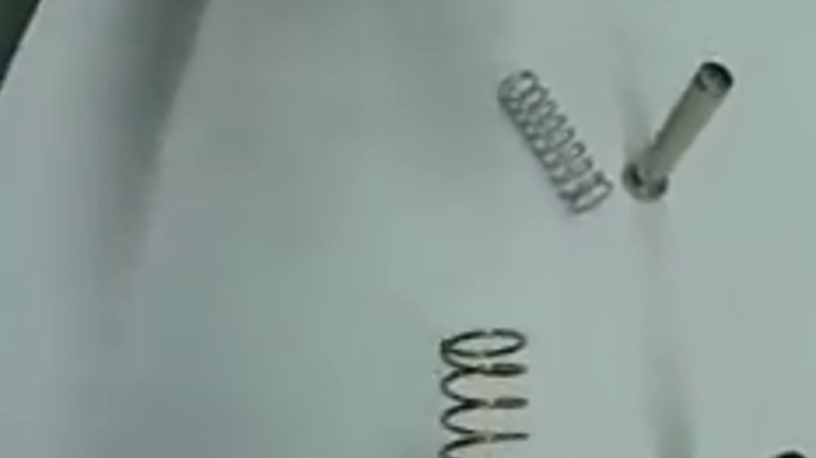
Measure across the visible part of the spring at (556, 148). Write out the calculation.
Real size: about 5.4 cm
Edge pixels: (508, 75), (593, 203)
Apparent size = sqrt((593 - 508)^2 + (203 - 75)^2) = 154 px
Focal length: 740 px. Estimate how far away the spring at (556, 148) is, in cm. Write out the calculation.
Distance = focal length * real size / apparent size = 740 * 5.4 / 154 = 25.9 cm
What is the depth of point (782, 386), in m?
0.222
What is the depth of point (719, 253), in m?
0.245
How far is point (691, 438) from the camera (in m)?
0.207
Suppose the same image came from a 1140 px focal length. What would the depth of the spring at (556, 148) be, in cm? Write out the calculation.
Distance = focal length * real size / apparent size = 1140 * 5.4 / 154 = 40.0 cm
